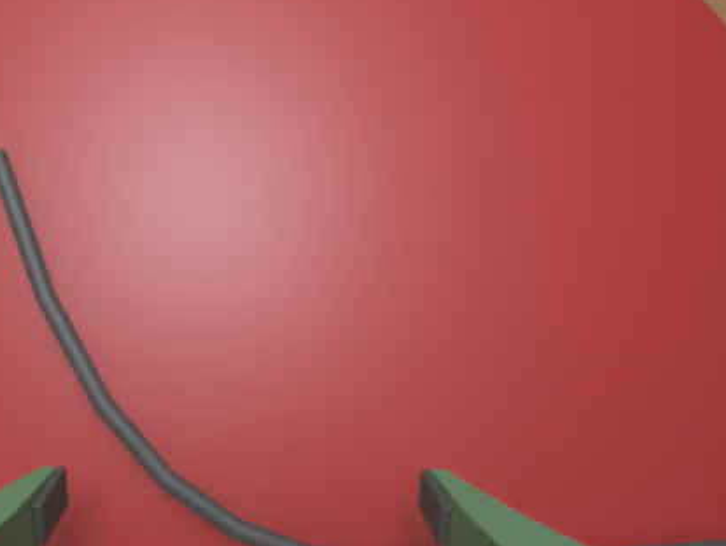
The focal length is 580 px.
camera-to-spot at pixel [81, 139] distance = 7.2 inches
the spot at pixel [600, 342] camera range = 8.3 inches
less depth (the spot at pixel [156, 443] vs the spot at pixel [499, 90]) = the spot at pixel [156, 443]
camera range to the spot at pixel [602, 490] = 7.8 inches
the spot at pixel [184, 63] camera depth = 7.8 inches
